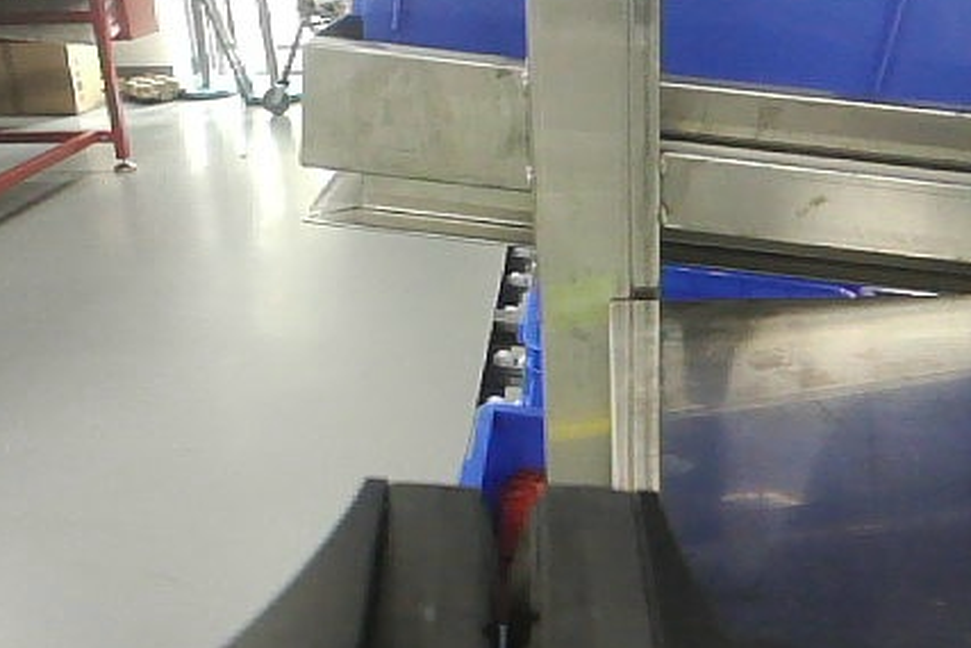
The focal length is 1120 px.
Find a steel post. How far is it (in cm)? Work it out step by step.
Pixel: (590, 117)
Opposite edges: (533, 153), (658, 153)
Size in the image = 658 - 533 = 125 px
Actual size ≈ 6.1 cm
Depth = focal length · actual size / size in the image = 1120 · 6.1 / 125 = 54.7 cm
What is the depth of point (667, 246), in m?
0.591
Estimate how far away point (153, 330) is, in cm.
243.2
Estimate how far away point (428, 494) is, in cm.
11.5
